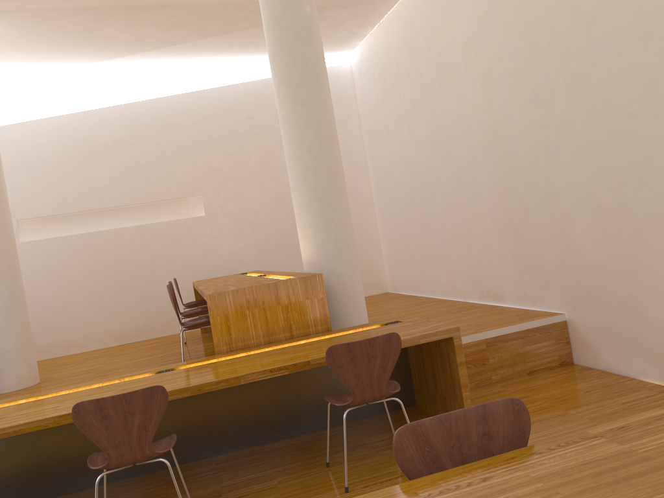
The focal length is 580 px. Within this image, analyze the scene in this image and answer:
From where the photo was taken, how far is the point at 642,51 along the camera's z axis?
3.22 metres

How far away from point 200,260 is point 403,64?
11.0ft

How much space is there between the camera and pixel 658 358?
347 centimetres

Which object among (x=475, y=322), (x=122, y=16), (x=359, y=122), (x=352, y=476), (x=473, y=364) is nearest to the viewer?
(x=352, y=476)

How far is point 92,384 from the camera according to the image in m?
3.27

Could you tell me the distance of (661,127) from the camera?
3.18 metres

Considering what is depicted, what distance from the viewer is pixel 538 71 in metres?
4.09

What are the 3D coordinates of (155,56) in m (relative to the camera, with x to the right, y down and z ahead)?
(-2.01, -2.20, 6.55)

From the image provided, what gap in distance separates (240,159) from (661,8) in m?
5.16

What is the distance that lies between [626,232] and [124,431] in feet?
9.99

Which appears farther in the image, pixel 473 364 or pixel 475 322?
pixel 475 322

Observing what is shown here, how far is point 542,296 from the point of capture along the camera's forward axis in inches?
177

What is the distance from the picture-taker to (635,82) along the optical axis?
3.30 meters

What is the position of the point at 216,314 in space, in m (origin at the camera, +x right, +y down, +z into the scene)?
(-0.72, 0.41, 3.59)

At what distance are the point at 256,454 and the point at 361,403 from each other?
0.99 m

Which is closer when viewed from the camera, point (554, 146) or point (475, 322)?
point (554, 146)

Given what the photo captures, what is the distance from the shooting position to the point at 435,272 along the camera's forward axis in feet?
20.6

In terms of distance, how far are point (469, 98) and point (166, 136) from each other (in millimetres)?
3826

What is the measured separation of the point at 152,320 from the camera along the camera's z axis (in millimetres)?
6973

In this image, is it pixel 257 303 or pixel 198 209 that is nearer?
pixel 257 303

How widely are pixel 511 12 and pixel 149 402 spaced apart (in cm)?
369

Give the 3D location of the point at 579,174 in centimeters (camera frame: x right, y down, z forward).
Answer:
(166, -50, 387)

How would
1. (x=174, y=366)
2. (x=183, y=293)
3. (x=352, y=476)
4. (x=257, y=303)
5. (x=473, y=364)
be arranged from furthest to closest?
(x=183, y=293)
(x=473, y=364)
(x=257, y=303)
(x=174, y=366)
(x=352, y=476)
